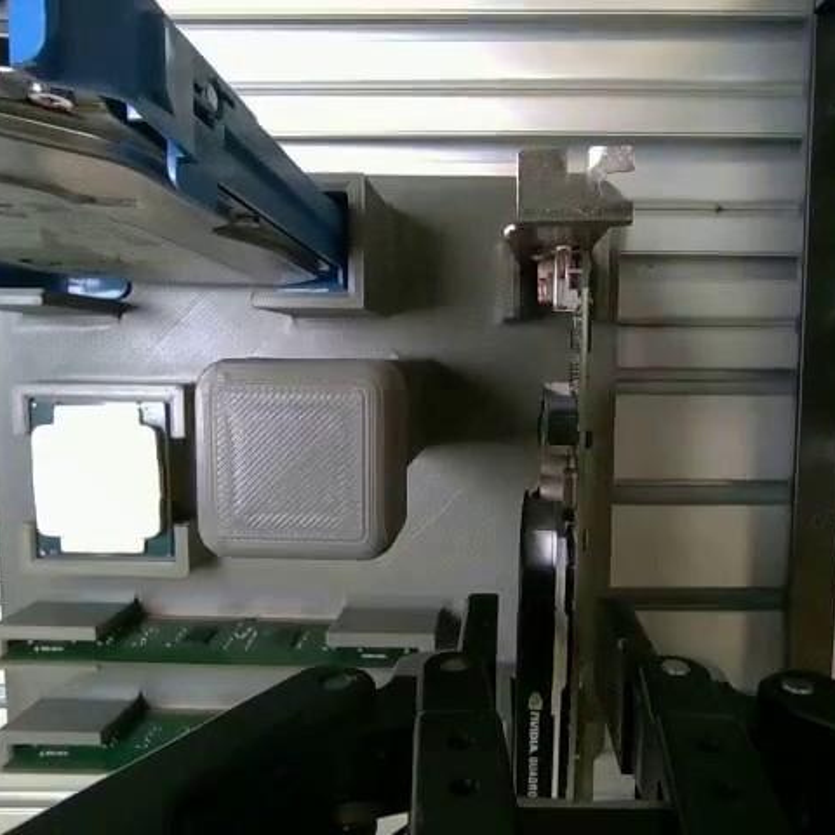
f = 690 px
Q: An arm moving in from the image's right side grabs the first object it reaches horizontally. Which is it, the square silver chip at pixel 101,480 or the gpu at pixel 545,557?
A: The gpu
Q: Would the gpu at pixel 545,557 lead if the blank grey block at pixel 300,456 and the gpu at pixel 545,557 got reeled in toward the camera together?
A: No
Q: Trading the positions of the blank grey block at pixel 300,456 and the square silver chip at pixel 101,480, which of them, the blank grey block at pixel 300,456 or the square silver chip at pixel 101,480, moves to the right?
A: The square silver chip
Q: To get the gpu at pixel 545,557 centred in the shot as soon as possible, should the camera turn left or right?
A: Right
